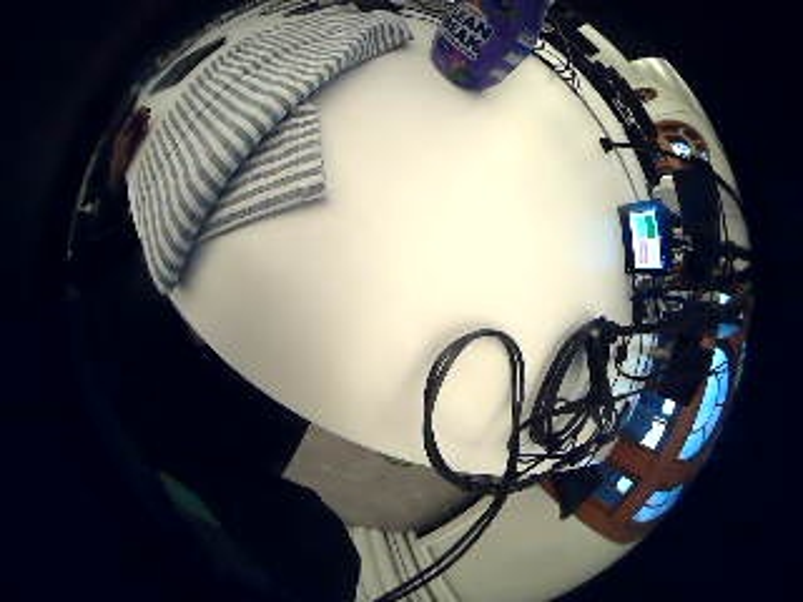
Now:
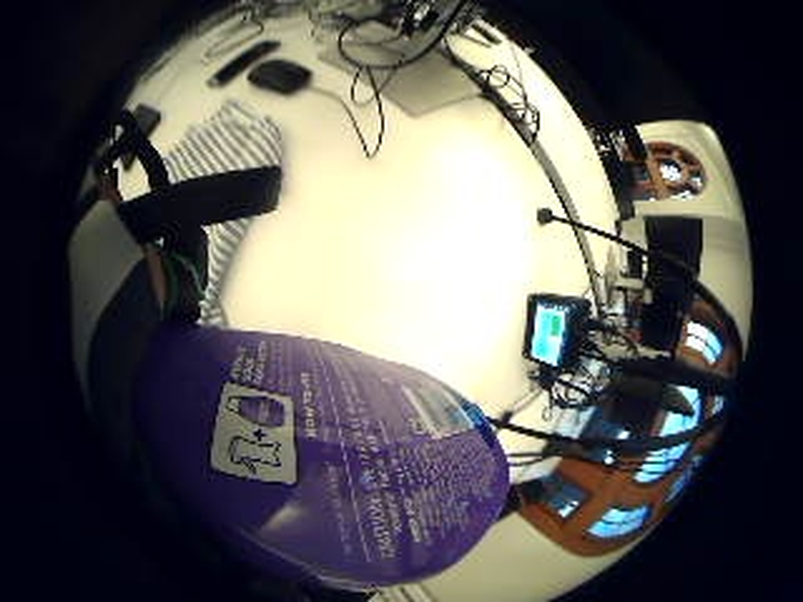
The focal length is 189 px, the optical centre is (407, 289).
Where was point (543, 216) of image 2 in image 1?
[605, 144]
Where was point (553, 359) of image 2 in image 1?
[654, 264]
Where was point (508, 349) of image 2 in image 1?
[620, 254]
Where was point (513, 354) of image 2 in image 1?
[623, 262]
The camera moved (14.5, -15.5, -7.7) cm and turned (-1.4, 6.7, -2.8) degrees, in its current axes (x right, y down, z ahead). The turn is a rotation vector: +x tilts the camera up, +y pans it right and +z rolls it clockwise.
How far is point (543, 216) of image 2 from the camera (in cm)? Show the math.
In image 1: (605, 144)
Lens distortion: too large to triangulate
Estimated depth: about 29.8 cm
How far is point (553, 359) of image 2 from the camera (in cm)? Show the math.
In image 1: (654, 264)
Lens distortion: too large to triangulate
Estimated depth: about 27.5 cm
